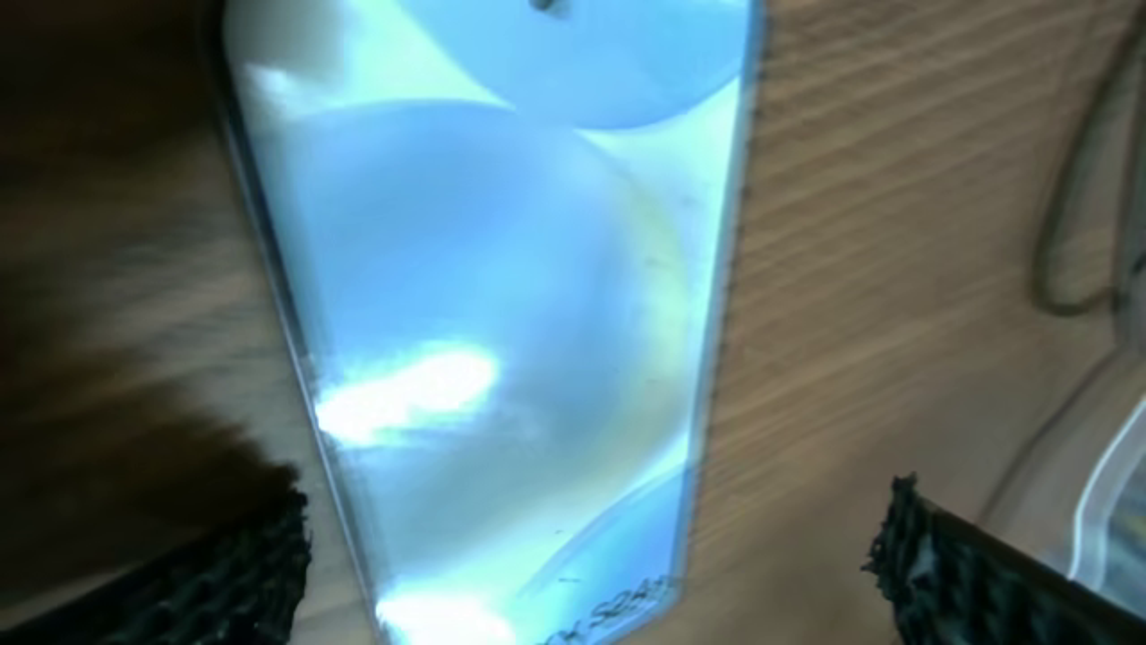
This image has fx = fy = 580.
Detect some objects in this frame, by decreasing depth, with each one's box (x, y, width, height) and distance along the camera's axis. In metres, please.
1. black cable: [976, 349, 143, 178]; 0.324 m
2. black cable: [1030, 2, 116, 315]; 0.189 m

